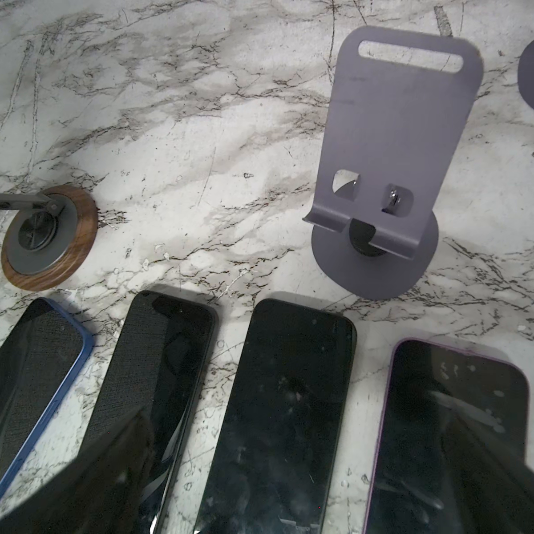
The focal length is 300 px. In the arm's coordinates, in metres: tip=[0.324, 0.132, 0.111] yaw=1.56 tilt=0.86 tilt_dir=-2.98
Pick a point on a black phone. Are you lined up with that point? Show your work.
Black phone: at (155, 375)
Going straight down, the gripper lands at: (331, 410)
Error right in the picture: about -0.123 m
Error up in the picture: about 0.018 m
Picture right, in the arm's axes = (cos(yaw), sin(yaw)) = (cos(1.56), sin(1.56)) = (0.011, 1.000)
Picture up, in the arm's axes = (-sin(yaw), cos(yaw)) = (-1.000, 0.011)
Move = error right * picture right + error up * picture up = -0.123 * (0.011, 1.000) + 0.018 * (-1.000, 0.011) = (-0.019, -0.123) m
Goal = tip + move = (0.324, 0.132) + (-0.019, -0.123) = (0.305, 0.009) m
Distance to move = sqrt((-0.019)^2 + (-0.123)^2) = 0.124 m
Lined up (within 0.02 m)? 0.124 >= 0.02, so no
